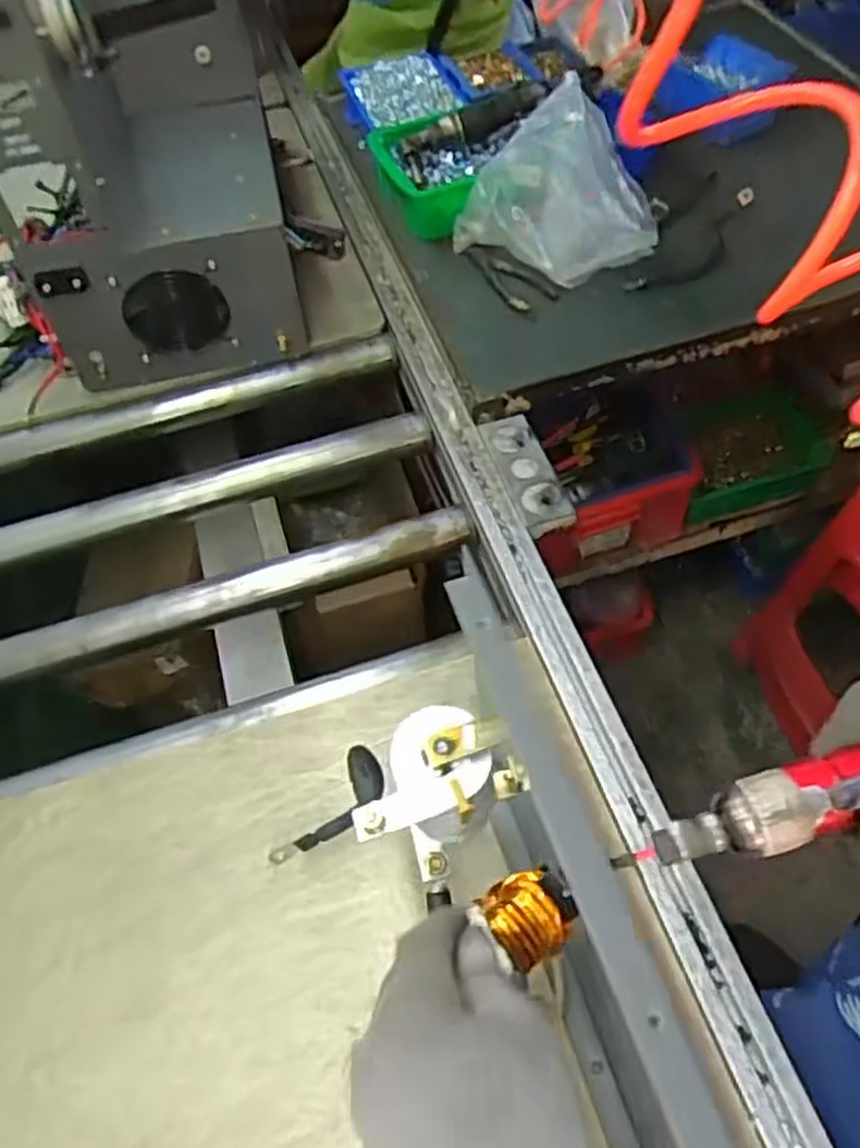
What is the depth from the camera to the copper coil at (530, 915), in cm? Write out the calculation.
Edges: (501, 879), (556, 955)
True size across the line of sight ≈ 5.3 cm
Apparent size = √((556 − 501)² + (955 − 879)²) = 94 px
Focal length ≈ 820 px
Depth = focal length × true size / apparent size = 820 × 5.3 / 94 = 46.2 cm
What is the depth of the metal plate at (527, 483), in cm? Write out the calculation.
Edges: (502, 419), (557, 530)
True size across the line of sight ≈ 13.3 cm
Apparent size = √((557 − 502)² + (530 − 419)²) = 124 px
Depth = focal length × true size / apparent size = 820 × 13.3 / 124 = 88.0 cm
